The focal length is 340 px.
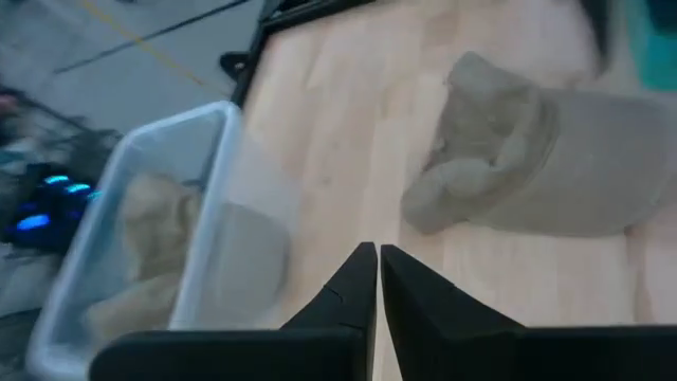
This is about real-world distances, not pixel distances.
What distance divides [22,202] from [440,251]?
2442 millimetres

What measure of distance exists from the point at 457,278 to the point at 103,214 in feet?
1.25

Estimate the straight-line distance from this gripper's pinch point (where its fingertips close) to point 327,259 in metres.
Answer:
0.28

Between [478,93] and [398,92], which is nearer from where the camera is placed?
[478,93]

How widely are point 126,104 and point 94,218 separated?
3.09 m

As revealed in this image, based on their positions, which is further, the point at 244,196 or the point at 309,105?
the point at 309,105

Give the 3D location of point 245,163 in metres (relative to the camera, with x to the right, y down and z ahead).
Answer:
(-0.097, -0.031, 0.347)

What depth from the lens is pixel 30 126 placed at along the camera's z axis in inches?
101.44

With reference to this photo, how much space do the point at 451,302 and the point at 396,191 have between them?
32.2cm

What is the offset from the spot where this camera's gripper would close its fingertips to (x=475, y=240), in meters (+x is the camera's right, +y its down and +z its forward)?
(0.117, 0.025, 0.213)

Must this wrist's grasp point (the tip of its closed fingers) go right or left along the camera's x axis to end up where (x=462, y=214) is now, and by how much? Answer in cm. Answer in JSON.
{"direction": "right", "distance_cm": 10.7}

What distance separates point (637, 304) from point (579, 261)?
0.146 ft

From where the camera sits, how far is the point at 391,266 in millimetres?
87

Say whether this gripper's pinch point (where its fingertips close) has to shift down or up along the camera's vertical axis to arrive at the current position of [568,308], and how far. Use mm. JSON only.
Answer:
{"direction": "down", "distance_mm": 72}

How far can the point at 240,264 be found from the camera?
13.33 inches

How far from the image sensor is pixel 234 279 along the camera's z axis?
32.7 cm

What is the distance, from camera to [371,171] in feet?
1.35

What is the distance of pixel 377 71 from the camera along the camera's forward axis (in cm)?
47.8

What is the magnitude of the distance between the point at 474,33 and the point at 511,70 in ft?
0.27

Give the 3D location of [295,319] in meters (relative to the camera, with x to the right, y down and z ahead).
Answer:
(-0.008, 0.023, 0.062)

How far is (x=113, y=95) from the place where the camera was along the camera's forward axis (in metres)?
3.12

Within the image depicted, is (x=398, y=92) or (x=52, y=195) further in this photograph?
(x=52, y=195)

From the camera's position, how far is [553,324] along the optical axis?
26.8cm

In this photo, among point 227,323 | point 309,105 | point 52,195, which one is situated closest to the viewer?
point 227,323

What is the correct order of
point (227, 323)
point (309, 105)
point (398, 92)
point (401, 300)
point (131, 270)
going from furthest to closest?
1. point (309, 105)
2. point (398, 92)
3. point (131, 270)
4. point (227, 323)
5. point (401, 300)

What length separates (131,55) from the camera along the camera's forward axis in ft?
10.96

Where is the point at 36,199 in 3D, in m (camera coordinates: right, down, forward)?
(-1.749, 0.033, 1.943)
